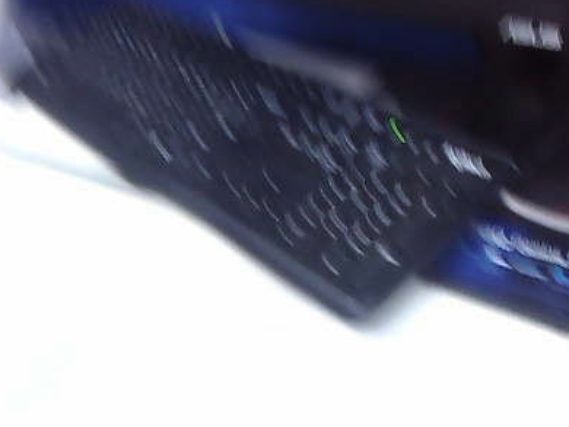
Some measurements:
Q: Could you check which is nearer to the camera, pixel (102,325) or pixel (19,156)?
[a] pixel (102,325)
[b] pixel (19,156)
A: a
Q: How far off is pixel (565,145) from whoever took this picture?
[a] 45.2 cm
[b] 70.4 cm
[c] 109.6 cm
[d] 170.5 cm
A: a
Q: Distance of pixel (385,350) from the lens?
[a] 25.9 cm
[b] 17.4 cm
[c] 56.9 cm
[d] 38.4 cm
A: d
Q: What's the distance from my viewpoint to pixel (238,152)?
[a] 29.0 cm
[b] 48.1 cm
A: b
